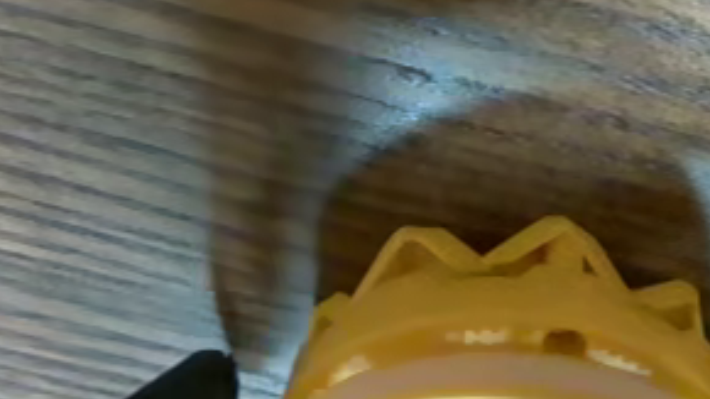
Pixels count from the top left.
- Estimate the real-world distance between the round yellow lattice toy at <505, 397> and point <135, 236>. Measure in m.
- Roughly 0.051 m.
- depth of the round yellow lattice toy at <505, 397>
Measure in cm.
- Roughly 6.7 cm.
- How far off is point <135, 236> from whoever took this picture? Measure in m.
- Roughly 0.100 m.
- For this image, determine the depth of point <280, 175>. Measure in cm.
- Roughly 9.0 cm.
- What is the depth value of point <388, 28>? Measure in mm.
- Roughly 76 mm.
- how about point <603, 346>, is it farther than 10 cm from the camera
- No.
